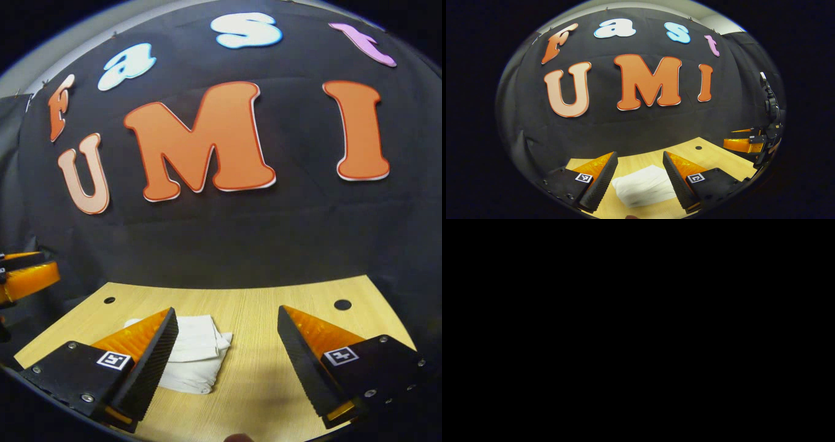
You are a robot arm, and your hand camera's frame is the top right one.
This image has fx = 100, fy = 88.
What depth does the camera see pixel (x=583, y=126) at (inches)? 19.2 in.
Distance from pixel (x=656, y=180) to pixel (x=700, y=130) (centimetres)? 56.9 cm.
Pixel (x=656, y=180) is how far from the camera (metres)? 0.391 m.
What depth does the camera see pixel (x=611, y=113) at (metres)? 0.502 m.
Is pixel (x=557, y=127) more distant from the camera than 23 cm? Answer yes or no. Yes.
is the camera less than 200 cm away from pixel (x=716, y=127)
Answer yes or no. Yes.
